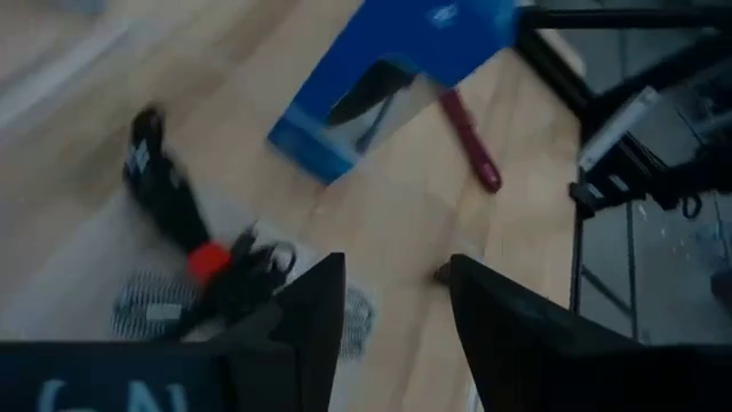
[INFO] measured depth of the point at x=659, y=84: 56.2cm
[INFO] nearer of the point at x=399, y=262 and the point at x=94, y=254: the point at x=94, y=254
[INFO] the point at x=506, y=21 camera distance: 17.6cm
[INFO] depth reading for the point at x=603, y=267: 220.7cm
